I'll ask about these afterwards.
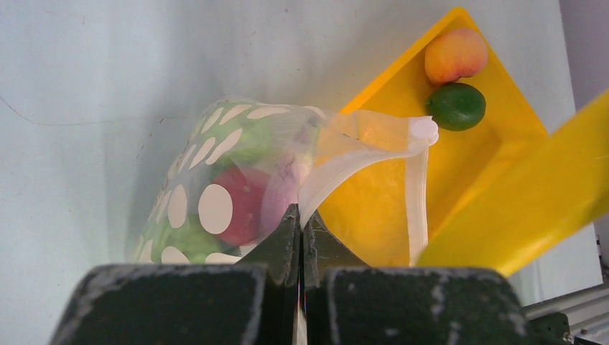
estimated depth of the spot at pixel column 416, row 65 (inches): 18
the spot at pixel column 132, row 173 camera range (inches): 13
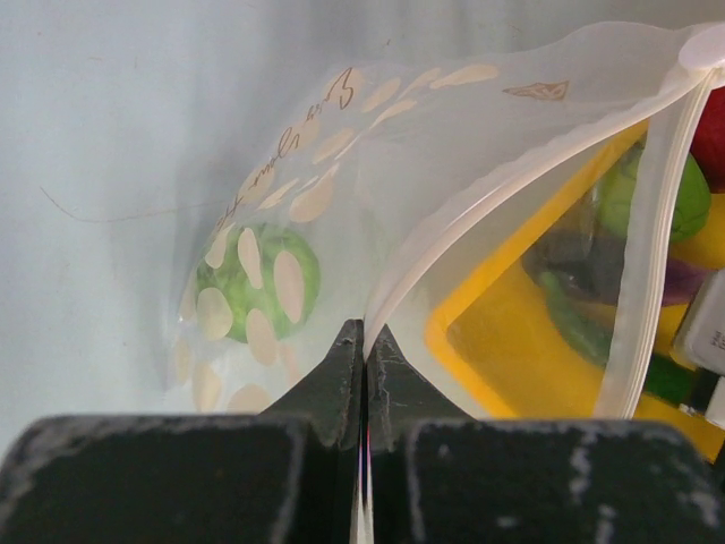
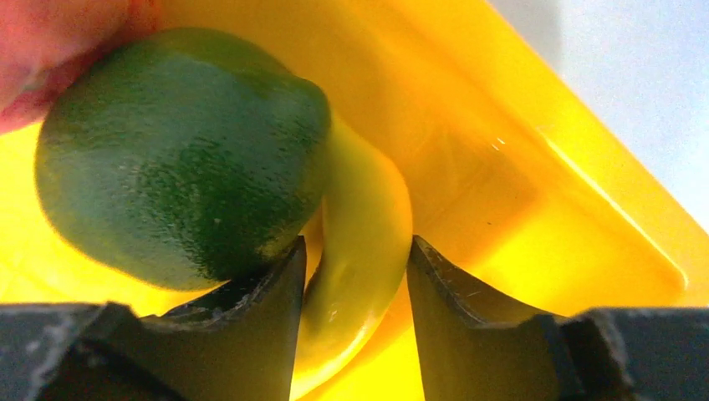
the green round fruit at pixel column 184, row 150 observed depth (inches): 3
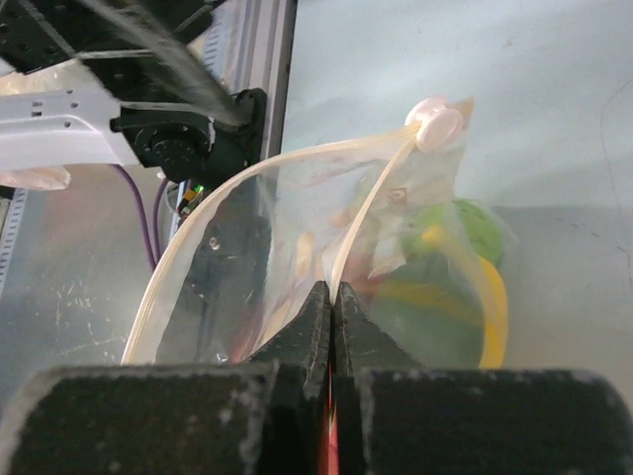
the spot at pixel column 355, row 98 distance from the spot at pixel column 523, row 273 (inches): 10
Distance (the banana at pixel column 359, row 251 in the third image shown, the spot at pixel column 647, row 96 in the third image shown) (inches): 5
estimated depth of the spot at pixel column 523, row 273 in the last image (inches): 13
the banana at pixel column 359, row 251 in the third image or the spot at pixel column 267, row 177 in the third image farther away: banana at pixel column 359, row 251 in the third image
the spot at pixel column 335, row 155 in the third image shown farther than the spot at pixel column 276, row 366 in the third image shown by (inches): 1
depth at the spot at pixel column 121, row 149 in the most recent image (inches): 15
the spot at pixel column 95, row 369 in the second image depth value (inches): 13
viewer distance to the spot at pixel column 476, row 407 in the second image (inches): 12
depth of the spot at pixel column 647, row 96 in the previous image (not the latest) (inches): 5
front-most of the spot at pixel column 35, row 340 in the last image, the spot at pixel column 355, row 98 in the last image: spot at pixel column 355, row 98 in the last image
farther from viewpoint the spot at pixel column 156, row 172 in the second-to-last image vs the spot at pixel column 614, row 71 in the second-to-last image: spot at pixel column 614, row 71 in the second-to-last image
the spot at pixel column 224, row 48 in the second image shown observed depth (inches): 14
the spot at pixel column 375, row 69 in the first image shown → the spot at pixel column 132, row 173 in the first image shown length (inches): 13
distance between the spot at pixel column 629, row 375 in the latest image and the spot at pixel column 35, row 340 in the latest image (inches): 26
